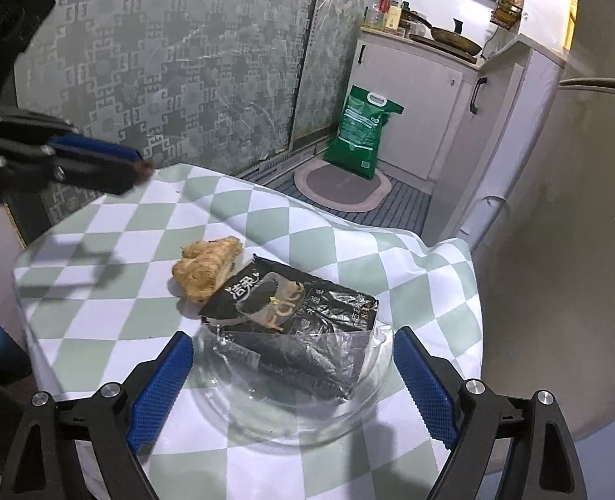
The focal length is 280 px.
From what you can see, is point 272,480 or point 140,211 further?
point 140,211

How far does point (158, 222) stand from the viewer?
7.00 inches

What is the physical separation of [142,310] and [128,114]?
489 mm

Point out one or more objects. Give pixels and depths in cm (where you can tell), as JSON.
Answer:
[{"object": "black snack bag", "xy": [293, 311], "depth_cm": 11.8}, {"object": "clear plastic bowl", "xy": [297, 402]}, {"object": "patterned glass door", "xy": [157, 61]}]

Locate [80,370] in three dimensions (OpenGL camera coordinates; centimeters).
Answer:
(-10.1, -5.4, -8.4)

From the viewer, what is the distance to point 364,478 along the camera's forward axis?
84 mm

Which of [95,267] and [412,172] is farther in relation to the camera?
[412,172]

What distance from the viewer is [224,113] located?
66.6 centimetres

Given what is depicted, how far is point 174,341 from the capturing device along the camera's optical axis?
9.5cm

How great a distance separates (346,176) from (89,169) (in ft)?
4.13

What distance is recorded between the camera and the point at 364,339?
0.377 feet

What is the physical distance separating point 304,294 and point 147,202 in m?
0.15

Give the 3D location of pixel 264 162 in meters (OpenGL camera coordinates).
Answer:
(-0.153, 0.318, -0.972)

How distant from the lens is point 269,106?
32.63 inches

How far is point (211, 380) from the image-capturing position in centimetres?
10.8

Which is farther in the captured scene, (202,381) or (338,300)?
(338,300)

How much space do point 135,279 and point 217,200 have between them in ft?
0.29

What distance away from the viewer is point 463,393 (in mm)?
66
